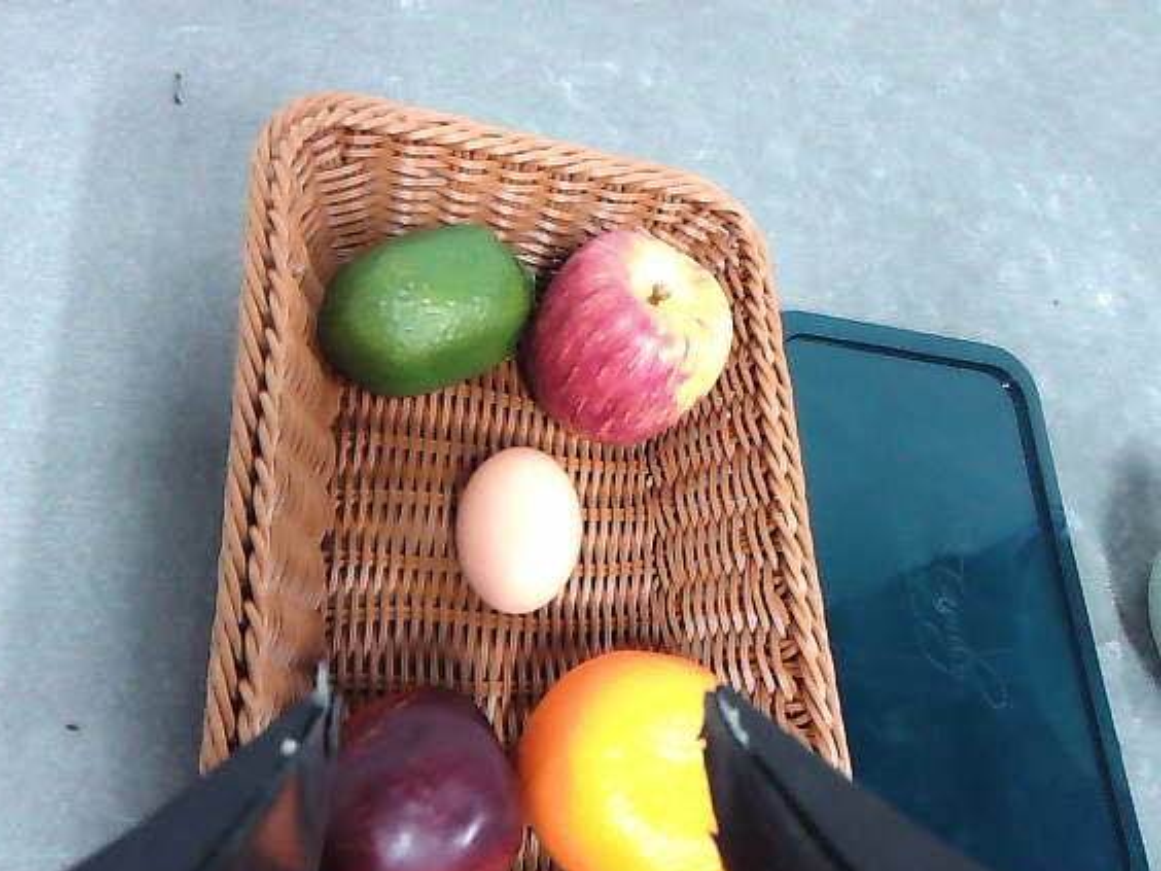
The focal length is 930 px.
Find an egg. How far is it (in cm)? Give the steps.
Pixel: (521, 528)
Opposite edges: (519, 447), (519, 614)
Size in the image = 614 - 447 = 167 px
Physical size ≈ 5.8 cm
Distance from the camera = focal length * physical size / size in the image = 930 * 5.8 / 167 = 32.3 cm
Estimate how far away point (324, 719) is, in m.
0.117
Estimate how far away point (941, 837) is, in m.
0.378
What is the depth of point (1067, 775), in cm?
40.9
